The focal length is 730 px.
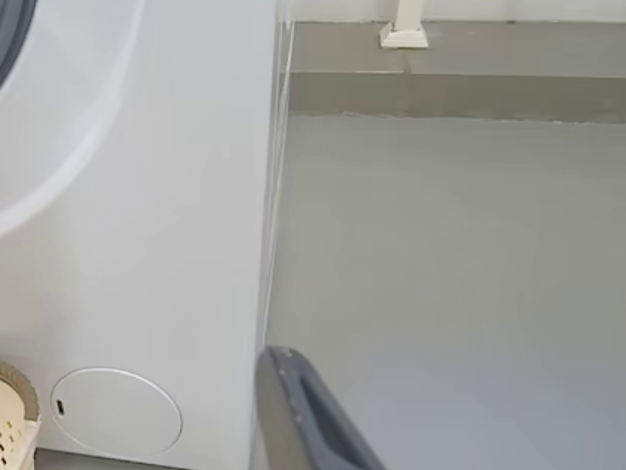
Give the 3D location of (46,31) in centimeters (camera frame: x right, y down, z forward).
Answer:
(-14.7, -11.7, 39.0)

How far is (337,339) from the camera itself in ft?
2.450

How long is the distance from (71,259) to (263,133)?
0.153 meters

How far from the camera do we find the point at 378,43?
119.6cm

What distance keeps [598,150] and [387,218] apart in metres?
0.346

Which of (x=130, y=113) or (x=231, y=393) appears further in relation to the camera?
(x=231, y=393)

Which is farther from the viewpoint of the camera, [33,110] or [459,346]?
[459,346]

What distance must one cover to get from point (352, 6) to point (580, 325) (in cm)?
65.6

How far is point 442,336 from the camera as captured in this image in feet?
2.509

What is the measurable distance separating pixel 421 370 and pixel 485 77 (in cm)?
56.4

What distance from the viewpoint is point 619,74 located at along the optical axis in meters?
1.165

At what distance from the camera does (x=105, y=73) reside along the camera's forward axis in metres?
0.403

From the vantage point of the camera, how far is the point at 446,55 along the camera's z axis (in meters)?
1.199

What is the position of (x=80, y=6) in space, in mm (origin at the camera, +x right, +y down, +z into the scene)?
(-124, -127, 383)

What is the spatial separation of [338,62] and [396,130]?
133mm

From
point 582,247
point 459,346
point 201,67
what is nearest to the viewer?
point 201,67

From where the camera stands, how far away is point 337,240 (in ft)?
2.929

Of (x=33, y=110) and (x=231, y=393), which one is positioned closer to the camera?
(x=33, y=110)

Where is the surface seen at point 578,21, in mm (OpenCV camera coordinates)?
(410, -342, 1329)

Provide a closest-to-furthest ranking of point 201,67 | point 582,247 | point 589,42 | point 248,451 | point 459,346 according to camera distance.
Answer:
point 201,67 < point 248,451 < point 459,346 < point 582,247 < point 589,42

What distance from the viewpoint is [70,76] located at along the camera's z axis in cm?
40.4

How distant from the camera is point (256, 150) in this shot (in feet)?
1.360

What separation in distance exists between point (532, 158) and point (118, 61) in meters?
0.792
